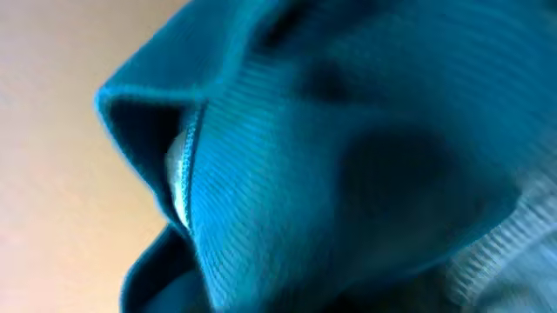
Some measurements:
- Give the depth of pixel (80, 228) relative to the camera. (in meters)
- 0.281 meters
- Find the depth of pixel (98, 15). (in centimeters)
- 17.2 centimeters
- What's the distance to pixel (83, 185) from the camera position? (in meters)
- 0.250 meters
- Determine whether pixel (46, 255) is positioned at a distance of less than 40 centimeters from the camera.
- Yes
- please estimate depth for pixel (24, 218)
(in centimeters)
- 24.8 centimeters
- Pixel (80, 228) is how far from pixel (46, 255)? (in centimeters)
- 5.0 centimeters
